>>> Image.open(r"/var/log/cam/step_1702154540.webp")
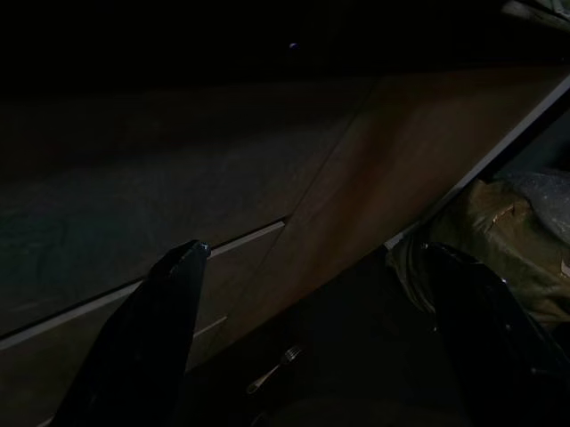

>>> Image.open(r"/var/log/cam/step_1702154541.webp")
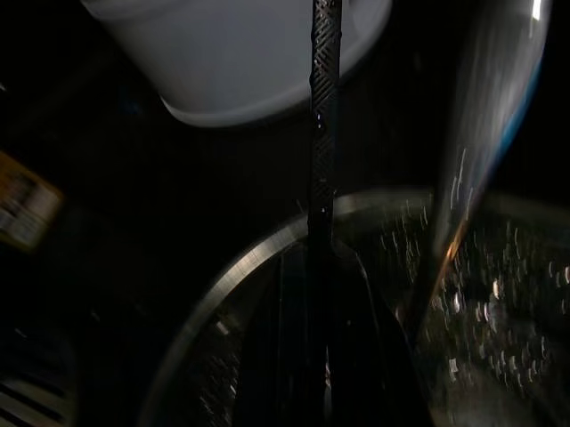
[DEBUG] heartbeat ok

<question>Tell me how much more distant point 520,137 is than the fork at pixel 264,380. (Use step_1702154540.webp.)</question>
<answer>29.7 cm</answer>
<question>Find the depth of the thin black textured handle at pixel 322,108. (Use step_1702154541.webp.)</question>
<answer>8.1 cm</answer>
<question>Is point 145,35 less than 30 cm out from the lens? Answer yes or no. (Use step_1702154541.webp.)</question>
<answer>yes</answer>
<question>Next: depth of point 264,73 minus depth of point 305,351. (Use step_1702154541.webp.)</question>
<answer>19.7 cm</answer>
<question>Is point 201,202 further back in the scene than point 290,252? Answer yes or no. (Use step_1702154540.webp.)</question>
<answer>no</answer>
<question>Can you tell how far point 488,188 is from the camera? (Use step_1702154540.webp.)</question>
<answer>107.9 cm</answer>
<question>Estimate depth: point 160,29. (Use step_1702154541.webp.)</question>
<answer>23.8 cm</answer>
